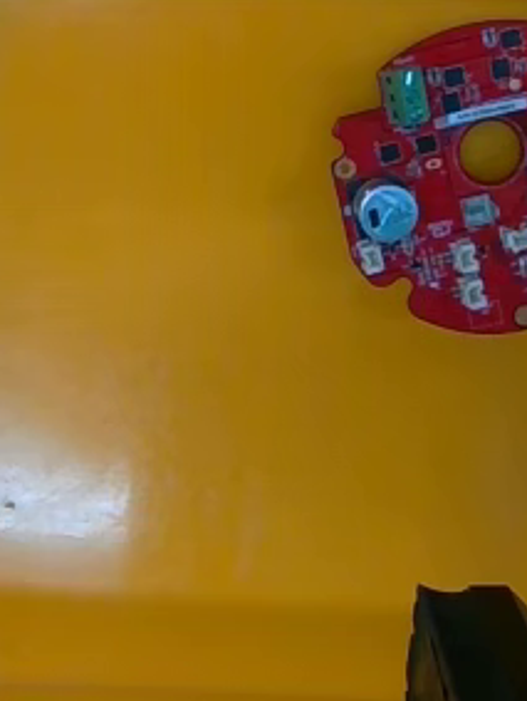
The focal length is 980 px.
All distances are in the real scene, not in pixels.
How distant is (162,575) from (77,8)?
0.195 m

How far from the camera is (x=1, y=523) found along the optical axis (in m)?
0.340

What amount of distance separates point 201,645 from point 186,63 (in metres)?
0.207

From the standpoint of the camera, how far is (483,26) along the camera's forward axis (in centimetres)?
26.7

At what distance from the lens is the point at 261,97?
27.5cm

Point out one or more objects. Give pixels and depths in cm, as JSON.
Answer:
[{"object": "round red circuit board", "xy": [493, 174], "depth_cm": 28.4}]

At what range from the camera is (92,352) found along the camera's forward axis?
0.311 m

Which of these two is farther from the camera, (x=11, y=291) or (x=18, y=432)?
(x=18, y=432)

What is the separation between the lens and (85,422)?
1.059 feet

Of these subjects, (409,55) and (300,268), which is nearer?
(409,55)

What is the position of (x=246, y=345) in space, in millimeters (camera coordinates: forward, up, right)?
(313, 2, -6)

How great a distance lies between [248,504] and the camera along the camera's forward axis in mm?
340

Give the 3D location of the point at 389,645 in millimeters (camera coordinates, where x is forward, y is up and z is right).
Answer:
(370, -101, 44)

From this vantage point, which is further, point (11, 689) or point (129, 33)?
point (11, 689)

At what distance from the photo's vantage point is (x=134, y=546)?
34.6 cm

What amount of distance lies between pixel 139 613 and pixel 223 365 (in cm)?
10.1

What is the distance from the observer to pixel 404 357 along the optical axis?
1.041ft

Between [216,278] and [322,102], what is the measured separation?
0.208 feet
